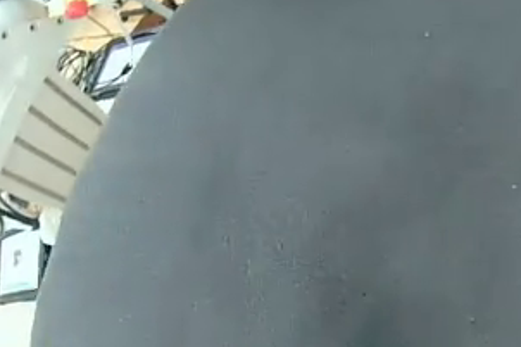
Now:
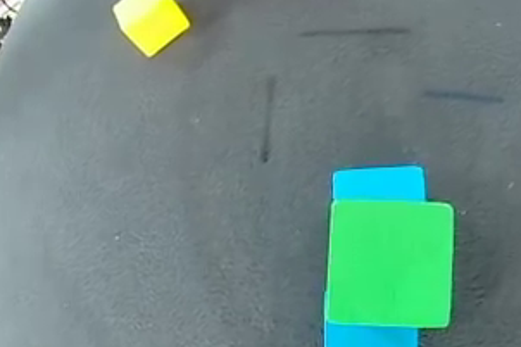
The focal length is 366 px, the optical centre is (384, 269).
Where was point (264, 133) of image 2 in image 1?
out of view
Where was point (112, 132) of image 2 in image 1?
out of view
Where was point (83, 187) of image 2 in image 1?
out of view
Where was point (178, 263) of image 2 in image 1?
out of view
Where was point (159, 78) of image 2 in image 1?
out of view
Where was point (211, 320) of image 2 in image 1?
out of view
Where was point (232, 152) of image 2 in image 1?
out of view
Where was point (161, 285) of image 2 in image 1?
out of view
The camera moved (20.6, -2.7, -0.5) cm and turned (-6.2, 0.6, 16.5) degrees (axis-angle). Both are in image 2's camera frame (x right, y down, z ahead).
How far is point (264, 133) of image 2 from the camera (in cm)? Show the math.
Same point in image 1: out of view, so can't triangulate
Estimated depth ≈ 14.5 cm
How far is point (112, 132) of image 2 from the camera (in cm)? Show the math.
Same point in image 1: out of view, so can't triangulate
Estimated depth ≈ 14.6 cm
